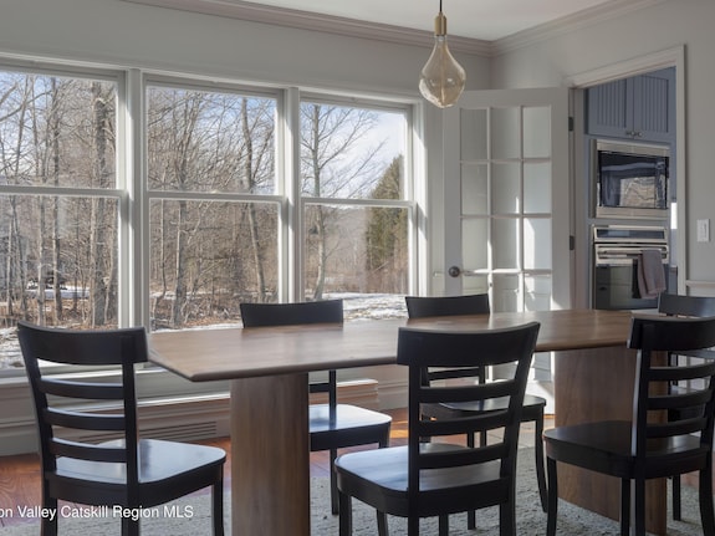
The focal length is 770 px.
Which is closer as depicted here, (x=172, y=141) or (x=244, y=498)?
(x=244, y=498)

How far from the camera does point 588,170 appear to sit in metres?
5.08

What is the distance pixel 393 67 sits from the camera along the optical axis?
490 cm

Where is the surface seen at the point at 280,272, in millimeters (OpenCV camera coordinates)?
(-469, 30, 4664)

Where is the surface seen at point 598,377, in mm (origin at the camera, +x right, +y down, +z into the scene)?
(882, 400, 2806)

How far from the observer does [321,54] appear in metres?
4.66

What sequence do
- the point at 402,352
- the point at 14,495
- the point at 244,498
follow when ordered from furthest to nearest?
the point at 14,495 → the point at 244,498 → the point at 402,352

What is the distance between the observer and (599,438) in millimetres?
2324

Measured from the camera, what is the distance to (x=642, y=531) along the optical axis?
211 cm

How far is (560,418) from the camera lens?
2.99 metres

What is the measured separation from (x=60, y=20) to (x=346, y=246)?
2.07m

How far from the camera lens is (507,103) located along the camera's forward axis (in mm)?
4722

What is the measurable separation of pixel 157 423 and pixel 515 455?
2597 mm

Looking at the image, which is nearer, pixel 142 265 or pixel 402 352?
pixel 402 352

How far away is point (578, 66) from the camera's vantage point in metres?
4.67

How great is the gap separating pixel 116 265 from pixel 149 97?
0.95m

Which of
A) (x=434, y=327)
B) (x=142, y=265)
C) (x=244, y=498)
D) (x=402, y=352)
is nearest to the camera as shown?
(x=402, y=352)

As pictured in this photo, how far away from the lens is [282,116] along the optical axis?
15.3 feet

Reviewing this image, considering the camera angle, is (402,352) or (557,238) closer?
(402,352)

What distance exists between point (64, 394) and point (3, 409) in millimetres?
2196

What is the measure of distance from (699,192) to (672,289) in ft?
7.38

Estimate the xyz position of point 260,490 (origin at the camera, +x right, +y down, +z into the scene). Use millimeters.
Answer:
(-259, 595, 2051)

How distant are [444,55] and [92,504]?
6.19ft
